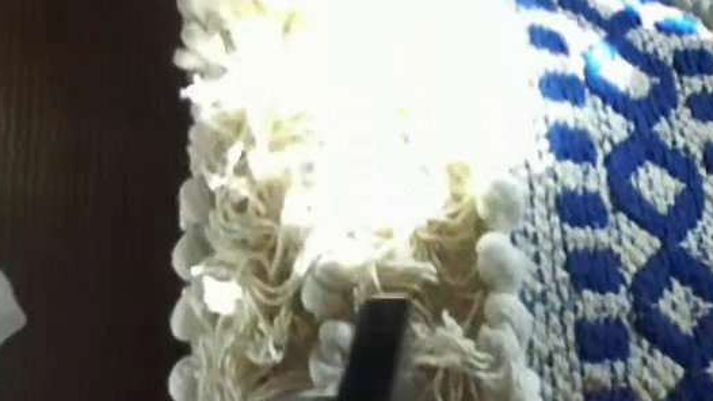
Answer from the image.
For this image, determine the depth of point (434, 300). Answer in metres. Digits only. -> 0.294
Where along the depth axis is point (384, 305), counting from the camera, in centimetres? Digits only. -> 15.3
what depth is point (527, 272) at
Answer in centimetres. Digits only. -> 30.0
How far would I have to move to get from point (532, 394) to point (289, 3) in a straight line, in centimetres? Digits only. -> 15.0
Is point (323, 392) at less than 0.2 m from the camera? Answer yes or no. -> no
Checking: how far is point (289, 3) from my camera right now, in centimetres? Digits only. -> 33.4
